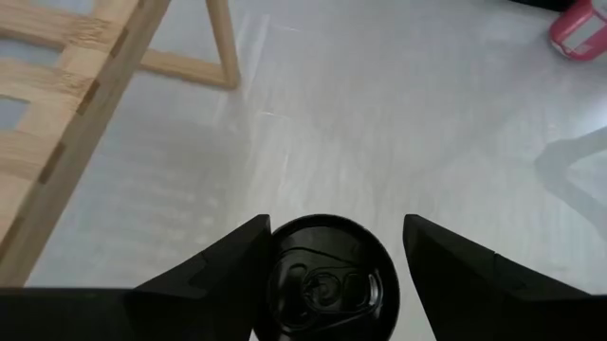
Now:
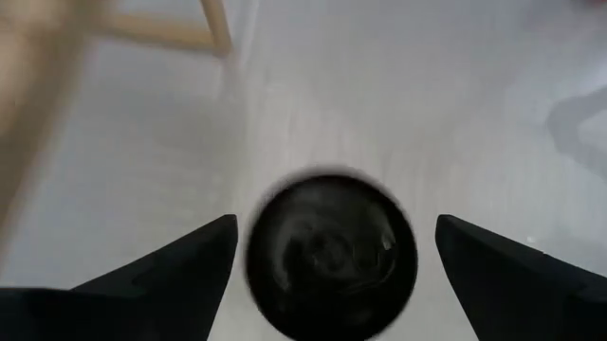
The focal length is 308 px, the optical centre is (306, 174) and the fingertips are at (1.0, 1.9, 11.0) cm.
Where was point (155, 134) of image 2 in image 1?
[160, 158]
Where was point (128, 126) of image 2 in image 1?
[135, 149]
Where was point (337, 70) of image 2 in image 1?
[336, 106]
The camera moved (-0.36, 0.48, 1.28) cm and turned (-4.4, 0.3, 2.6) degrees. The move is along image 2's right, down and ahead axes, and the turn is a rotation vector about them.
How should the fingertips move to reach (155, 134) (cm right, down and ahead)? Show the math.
Match in image 1: (160, 158)
Lens distortion: small
Without the rotation = (160, 158) rotated by (4.4, -0.3, -2.6) degrees = (156, 141)
Disparity in y = 141 - 134 = 7 px, too small to triangulate
Depth ≈ 26.6 cm
Right of the camera = (x - centre x) · depth / focal length = (155 - 306) · 26.6 / 308 = -13.0 cm
Down from the camera = (y - centre y) · depth / focal length = (134 - 174) · 26.6 / 308 = -3.5 cm
From the fingertips = (right, down, depth) - fingertips = (-13.0, -3.5, 26.6) - (1.0, 1.9, 11.0) = (-14.0, -5.4, 15.6) cm
Between the fingers? no
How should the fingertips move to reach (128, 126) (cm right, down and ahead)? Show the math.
Match in image 1: (135, 149)
Lens distortion: small
Without the rotation = (135, 149) rotated by (4.4, -0.3, -2.6) degrees = (130, 133)
Disparity in y = 133 - 126 = 7 px, too small to triangulate
Depth ≈ 26.6 cm
Right of the camera = (x - centre x) · depth / focal length = (128 - 306) · 26.6 / 308 = -15.4 cm
Down from the camera = (y - centre y) · depth / focal length = (126 - 174) · 26.6 / 308 = -4.1 cm
From the fingertips = (right, down, depth) - fingertips = (-15.4, -4.1, 26.6) - (1.0, 1.9, 11.0) = (-16.4, -6.0, 15.6) cm
Between the fingers? no
